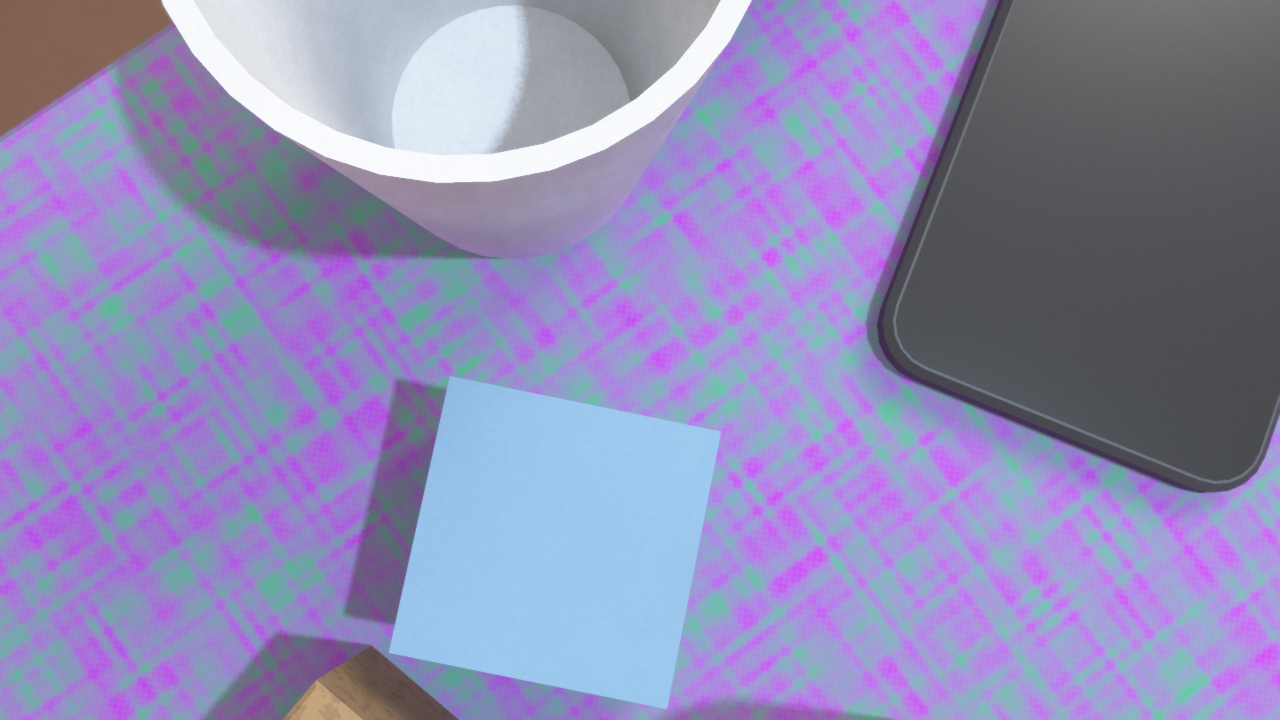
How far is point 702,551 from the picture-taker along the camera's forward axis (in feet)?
0.773

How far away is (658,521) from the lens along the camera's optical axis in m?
0.195

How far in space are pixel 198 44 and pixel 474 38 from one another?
10.3cm

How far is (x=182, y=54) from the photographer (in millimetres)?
242

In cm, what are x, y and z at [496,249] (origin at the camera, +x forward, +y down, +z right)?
(22.1, -1.9, -2.4)

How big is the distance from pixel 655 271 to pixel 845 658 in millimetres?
78

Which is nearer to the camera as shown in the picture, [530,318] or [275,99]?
[275,99]

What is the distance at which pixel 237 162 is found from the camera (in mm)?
241

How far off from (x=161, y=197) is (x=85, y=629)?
0.078 meters

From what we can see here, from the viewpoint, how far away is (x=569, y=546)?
0.636ft

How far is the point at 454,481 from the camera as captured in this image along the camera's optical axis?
7.65 inches

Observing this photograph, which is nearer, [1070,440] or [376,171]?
[376,171]

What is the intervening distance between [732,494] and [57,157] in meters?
0.137

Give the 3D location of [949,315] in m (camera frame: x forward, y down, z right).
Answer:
(0.234, -0.008, 0.055)

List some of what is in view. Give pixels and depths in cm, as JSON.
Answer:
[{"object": "cube", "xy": [556, 542], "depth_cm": 19.4}]

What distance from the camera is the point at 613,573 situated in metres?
0.194

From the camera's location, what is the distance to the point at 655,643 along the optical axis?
0.193 m

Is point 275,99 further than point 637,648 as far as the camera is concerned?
No
